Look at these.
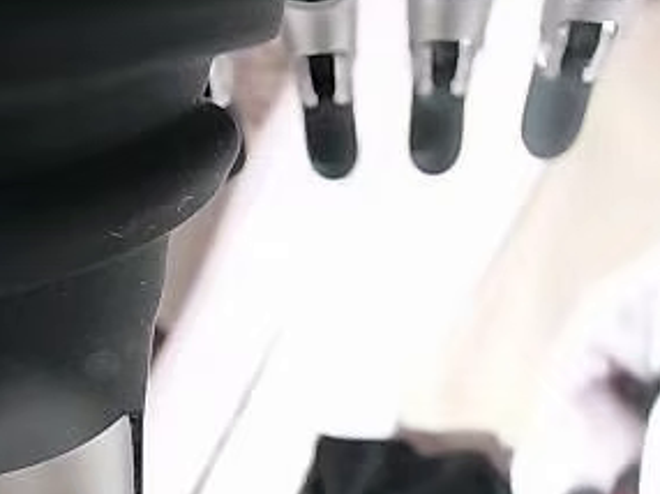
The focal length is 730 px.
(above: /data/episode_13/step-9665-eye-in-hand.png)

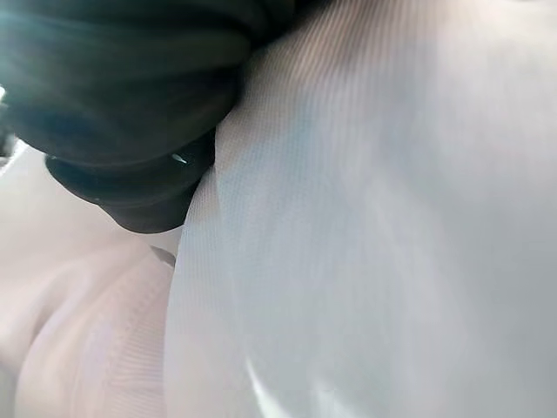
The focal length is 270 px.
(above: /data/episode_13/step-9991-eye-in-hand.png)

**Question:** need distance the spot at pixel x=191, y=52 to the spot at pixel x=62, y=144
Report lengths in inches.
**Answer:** 1.7 inches

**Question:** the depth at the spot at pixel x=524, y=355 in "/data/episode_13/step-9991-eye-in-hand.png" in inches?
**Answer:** 2.3 inches

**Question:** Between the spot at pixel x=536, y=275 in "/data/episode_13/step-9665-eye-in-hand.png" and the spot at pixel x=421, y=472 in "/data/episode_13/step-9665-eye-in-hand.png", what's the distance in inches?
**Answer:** 6.0 inches

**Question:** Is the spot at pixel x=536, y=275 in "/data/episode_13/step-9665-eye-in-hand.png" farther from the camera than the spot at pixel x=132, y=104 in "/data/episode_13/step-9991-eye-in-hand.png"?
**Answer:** yes

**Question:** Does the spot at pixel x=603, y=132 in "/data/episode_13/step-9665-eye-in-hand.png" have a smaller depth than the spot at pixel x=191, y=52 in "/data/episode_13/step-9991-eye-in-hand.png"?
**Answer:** no

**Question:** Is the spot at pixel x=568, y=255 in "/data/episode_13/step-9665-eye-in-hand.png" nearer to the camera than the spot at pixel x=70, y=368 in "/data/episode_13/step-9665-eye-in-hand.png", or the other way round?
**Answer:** the spot at pixel x=70, y=368 in "/data/episode_13/step-9665-eye-in-hand.png"

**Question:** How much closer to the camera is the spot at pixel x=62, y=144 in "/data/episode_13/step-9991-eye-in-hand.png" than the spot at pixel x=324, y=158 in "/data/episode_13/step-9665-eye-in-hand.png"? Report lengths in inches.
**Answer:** 4.2 inches

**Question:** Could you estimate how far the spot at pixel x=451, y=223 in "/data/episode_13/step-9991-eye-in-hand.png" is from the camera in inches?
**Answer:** 2.6 inches

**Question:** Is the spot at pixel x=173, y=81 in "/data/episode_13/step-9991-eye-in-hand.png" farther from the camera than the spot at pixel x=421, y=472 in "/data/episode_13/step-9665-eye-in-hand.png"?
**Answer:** no

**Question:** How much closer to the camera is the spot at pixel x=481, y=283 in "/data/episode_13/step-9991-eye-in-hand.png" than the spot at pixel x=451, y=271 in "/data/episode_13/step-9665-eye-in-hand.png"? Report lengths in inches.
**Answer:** 21.1 inches

